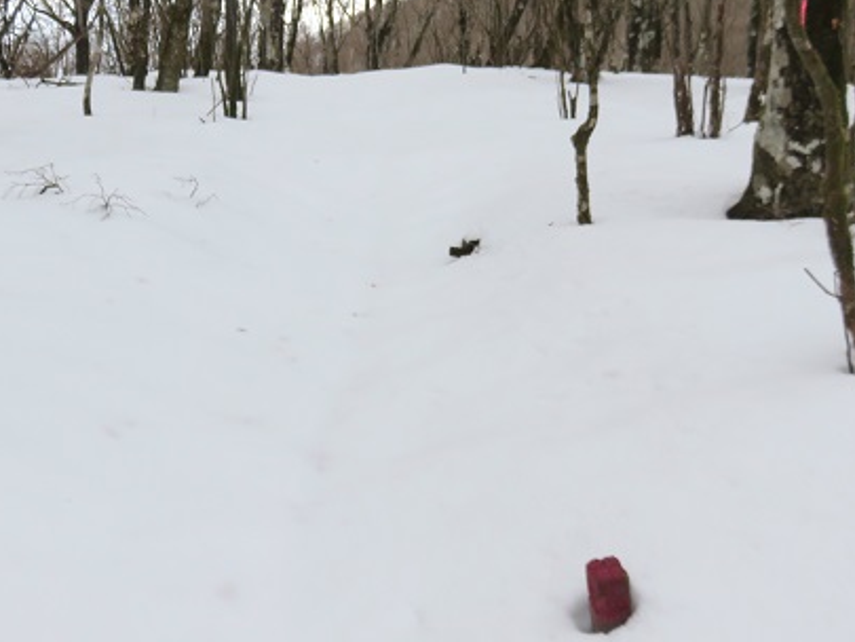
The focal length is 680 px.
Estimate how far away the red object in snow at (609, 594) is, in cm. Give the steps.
Edges: (603, 557), (612, 630)
Real span ≈ 15.7 cm
Span in pixels = √((612 − 603)² + (630 − 557)²) = 74 px
Distance from the camera = focal length × real span / span in pixels = 680 × 15.7 / 74 = 144.3 cm
